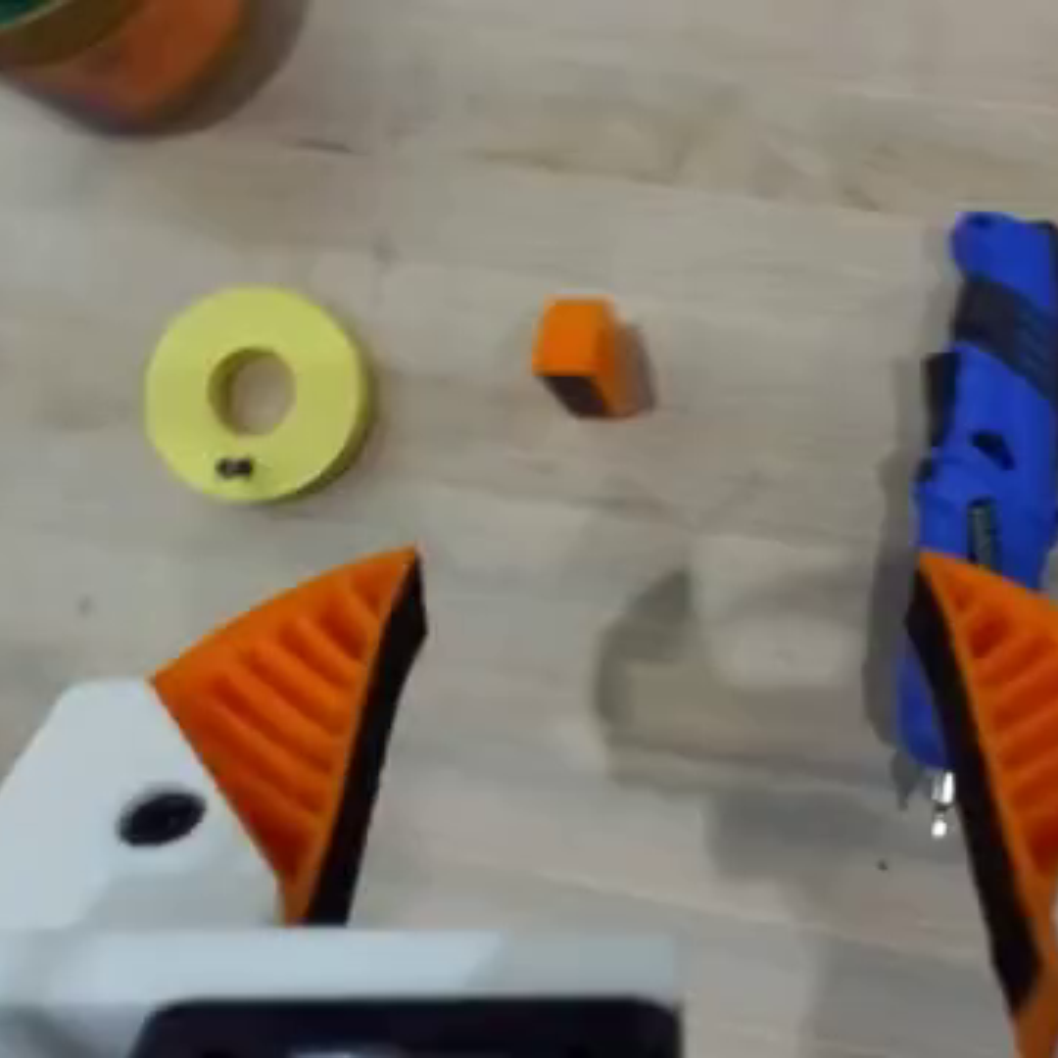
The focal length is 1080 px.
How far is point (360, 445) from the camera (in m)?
0.436
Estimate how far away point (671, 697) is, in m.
0.419
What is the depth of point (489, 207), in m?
0.441
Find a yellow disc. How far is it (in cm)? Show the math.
Pixel: (251, 468)
Opposite edges: (145, 395), (368, 395)
Apparent size = 368 - 145 = 223 px
Real size ≈ 9.2 cm
Depth = focal length · real size / apparent size = 1080 · 9.2 / 223 = 44.6 cm
